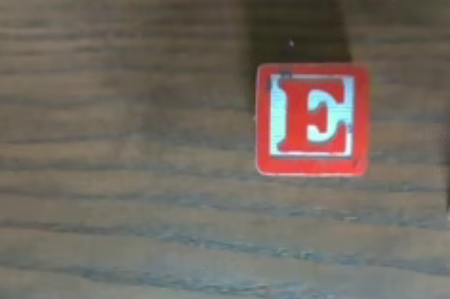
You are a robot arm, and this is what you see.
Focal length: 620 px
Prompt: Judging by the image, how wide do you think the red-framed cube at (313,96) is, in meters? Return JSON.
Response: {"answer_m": 0.030}

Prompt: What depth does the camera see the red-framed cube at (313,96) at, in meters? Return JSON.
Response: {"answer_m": 0.167}

